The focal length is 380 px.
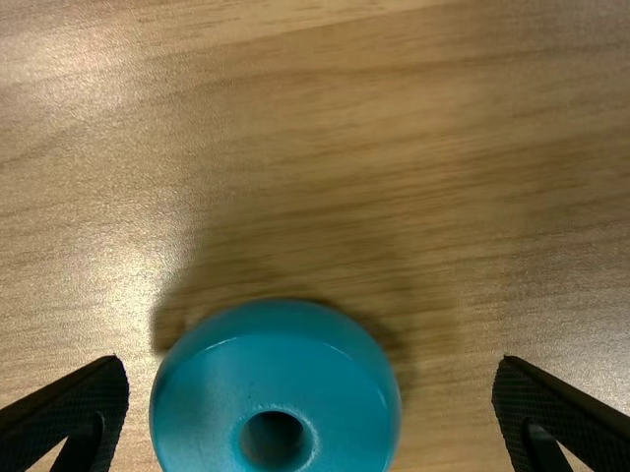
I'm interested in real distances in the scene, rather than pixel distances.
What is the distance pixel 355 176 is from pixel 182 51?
5.1 centimetres

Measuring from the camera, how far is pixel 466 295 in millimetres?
101

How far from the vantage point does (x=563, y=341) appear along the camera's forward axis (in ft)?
0.34

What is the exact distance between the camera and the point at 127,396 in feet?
0.32

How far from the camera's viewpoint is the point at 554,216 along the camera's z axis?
0.316 feet

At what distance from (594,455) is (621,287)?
2.27 inches

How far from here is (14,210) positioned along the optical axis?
99 millimetres

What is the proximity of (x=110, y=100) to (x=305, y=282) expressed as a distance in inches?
2.62

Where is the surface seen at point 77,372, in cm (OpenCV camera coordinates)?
(-5.0, 2.9, 8.1)

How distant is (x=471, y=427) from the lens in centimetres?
11.0

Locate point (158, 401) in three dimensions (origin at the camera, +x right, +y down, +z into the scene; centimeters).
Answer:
(-3.5, 3.9, 8.9)

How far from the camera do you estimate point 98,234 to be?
0.10 metres

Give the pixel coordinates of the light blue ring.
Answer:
[277,374]

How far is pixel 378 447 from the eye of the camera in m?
0.09

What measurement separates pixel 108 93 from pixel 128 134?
1.0 centimetres
